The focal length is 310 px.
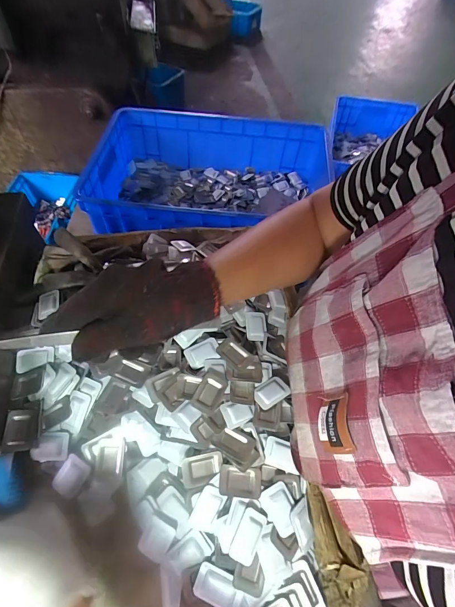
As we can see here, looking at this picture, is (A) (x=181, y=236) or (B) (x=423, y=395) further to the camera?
(A) (x=181, y=236)

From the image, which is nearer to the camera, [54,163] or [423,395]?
[423,395]

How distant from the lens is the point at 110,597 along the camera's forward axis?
25.0 cm

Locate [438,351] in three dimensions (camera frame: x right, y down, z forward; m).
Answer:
(0.132, 0.031, 0.204)

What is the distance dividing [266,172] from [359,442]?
796 millimetres

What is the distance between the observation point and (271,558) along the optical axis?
262 millimetres

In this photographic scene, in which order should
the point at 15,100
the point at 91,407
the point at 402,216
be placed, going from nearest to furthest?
the point at 402,216, the point at 91,407, the point at 15,100

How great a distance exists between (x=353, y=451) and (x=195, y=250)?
0.326 m

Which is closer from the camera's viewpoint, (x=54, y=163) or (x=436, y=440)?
(x=436, y=440)

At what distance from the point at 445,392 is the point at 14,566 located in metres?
0.273

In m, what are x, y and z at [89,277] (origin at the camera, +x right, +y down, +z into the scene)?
(-0.169, -0.031, 0.377)

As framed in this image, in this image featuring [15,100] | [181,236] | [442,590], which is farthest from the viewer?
[15,100]

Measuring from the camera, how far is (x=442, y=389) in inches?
7.11

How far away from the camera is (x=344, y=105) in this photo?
141.2 cm

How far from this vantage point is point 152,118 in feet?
2.542

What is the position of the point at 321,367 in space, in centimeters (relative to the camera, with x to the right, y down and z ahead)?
(8.1, 5.7, 27.5)

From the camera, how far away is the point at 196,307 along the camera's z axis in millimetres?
292

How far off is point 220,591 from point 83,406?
20.6cm

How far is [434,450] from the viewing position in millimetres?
182

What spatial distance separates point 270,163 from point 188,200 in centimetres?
26.1

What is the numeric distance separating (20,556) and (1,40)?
143.2 cm

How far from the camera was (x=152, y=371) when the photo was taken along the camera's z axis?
1.085ft

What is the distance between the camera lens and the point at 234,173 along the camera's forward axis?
2.865 feet
